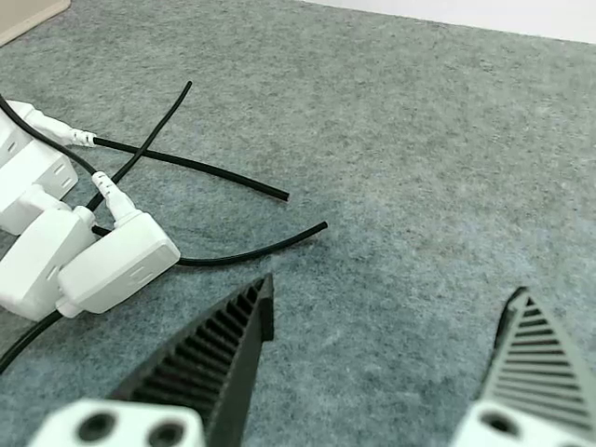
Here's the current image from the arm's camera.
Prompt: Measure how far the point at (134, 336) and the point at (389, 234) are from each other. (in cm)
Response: 13.9 cm

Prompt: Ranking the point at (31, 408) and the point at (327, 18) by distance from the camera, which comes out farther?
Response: the point at (327, 18)

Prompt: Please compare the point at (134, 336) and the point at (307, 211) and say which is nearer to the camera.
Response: the point at (134, 336)

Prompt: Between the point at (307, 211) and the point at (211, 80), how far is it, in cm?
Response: 15.2 cm

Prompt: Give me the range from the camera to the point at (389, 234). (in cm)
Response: 23.1 cm

